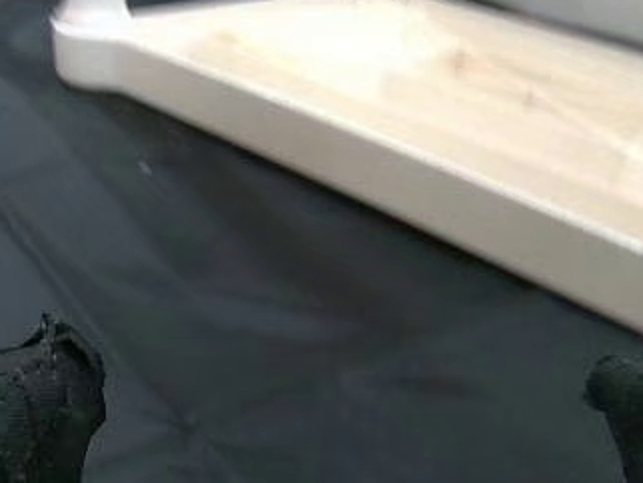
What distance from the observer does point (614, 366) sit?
0.342 feet

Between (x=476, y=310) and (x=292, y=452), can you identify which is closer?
(x=292, y=452)

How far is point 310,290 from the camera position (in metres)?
0.34

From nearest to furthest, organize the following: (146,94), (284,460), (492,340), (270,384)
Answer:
(284,460) → (270,384) → (492,340) → (146,94)

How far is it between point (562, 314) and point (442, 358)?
73mm

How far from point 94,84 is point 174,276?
226 mm

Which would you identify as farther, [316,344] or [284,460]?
[316,344]

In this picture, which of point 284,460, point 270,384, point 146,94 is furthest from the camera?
point 146,94

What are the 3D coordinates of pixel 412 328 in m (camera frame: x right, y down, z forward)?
(0.037, 0.035, 0.322)

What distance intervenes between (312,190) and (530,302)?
0.13 m

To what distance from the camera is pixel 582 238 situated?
0.36 meters

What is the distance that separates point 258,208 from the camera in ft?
1.30

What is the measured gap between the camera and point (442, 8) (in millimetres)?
694

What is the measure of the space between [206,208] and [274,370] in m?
0.13

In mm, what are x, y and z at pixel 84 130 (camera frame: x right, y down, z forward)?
(-131, -62, 448)

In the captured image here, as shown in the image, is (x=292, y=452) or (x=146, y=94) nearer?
(x=292, y=452)

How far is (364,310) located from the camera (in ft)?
1.08

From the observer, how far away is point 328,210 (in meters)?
0.41

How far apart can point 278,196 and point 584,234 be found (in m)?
0.15

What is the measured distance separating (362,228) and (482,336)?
0.09 m

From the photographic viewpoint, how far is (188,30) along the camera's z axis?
526 mm

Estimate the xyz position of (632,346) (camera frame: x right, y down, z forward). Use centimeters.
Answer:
(13.0, 4.4, 33.7)

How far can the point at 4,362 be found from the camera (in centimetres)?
8.5
